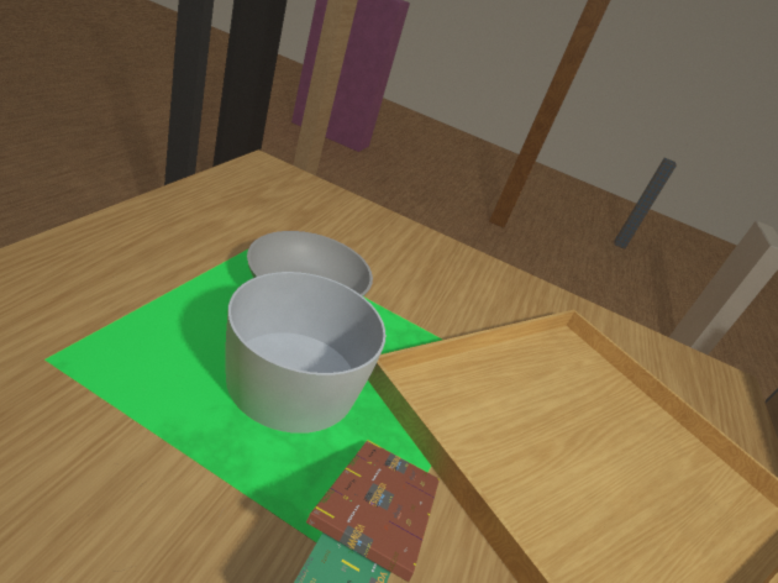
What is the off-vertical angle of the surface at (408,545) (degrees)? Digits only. 63
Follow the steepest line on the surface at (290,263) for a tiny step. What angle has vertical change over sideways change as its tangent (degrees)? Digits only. 33
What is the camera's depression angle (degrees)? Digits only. 32
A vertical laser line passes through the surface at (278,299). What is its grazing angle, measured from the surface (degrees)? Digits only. 5
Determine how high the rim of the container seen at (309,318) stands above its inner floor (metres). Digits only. 0.064
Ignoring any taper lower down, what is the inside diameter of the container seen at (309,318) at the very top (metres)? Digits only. 0.122
